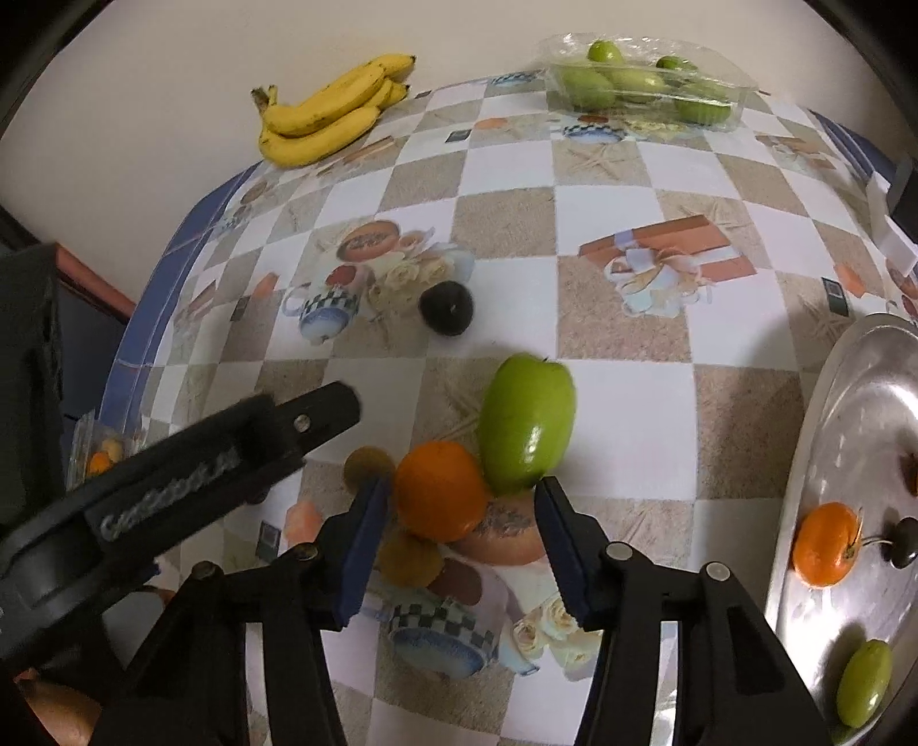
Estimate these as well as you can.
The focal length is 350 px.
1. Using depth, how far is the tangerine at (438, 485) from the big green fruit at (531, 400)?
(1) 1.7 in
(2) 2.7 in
(1) 1.7 in
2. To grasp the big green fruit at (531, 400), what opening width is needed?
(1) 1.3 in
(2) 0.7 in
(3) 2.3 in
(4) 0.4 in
(1) 1.3 in
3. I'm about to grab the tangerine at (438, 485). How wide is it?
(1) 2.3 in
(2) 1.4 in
(2) 1.4 in
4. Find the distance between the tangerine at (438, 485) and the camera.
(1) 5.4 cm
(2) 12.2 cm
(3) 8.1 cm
(2) 12.2 cm
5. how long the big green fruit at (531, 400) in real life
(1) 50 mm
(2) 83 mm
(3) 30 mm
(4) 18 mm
(1) 50 mm
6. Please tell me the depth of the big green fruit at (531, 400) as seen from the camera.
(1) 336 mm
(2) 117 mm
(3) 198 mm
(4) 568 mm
(2) 117 mm
